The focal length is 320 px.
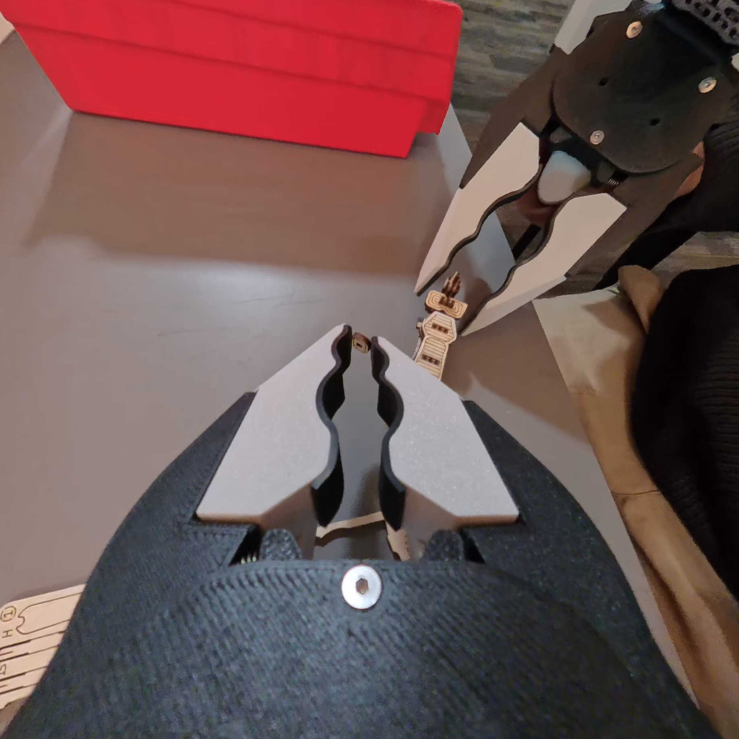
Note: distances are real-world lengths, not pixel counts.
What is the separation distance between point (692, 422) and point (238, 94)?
0.420 m

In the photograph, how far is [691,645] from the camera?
249 mm

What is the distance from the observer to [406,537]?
16.0cm

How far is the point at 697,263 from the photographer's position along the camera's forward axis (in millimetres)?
1551

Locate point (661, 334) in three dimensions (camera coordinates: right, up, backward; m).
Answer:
(0.267, 0.032, -0.300)

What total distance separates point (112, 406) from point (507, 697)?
0.193 m

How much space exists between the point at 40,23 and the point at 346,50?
0.185 meters

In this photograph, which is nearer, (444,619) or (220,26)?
(444,619)

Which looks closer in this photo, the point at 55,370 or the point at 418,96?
the point at 55,370

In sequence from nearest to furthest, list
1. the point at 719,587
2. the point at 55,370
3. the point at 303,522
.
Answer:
the point at 303,522 < the point at 55,370 < the point at 719,587

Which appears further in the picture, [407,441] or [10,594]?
[10,594]

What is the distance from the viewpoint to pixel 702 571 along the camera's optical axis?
0.260 metres

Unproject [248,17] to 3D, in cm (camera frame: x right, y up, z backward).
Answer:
(-7.4, 21.5, -19.6)

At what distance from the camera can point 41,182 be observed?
0.696 ft

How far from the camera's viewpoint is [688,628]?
0.253 m

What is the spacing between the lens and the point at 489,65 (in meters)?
2.064

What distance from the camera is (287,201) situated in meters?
0.246

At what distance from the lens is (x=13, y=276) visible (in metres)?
0.182

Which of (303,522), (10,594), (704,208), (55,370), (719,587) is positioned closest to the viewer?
(303,522)

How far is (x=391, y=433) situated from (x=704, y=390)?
29.2 centimetres

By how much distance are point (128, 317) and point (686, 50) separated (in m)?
0.301

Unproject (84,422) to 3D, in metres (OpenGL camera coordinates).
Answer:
(-0.140, -0.026, -0.158)

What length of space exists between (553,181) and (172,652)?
0.801ft
